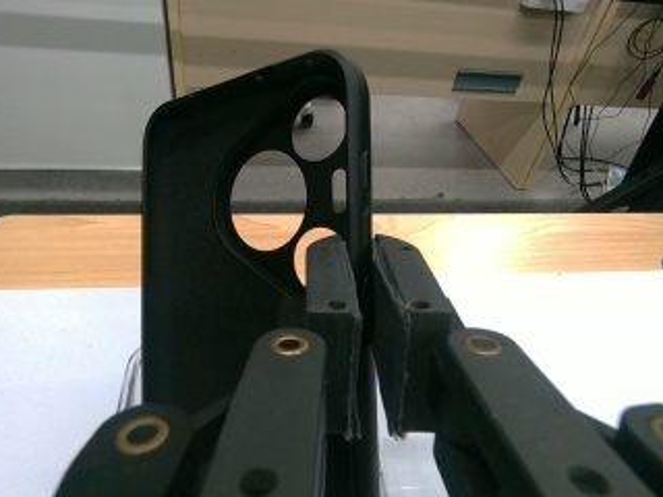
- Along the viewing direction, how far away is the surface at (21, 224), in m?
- Roughly 0.312 meters.
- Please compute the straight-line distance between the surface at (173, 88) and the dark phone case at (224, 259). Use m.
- Looks like 1.218 meters.
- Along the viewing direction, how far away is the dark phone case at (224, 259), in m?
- I'd say 0.129 meters.
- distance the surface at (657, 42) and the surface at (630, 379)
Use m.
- They're about 1.548 meters apart.
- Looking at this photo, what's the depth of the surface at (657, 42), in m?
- Estimated at 1.379 meters.
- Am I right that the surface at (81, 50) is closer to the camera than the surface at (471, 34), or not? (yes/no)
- yes
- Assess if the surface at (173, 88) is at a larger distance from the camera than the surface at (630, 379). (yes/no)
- yes
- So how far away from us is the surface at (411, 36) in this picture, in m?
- Roughly 1.236 meters from the viewpoint.
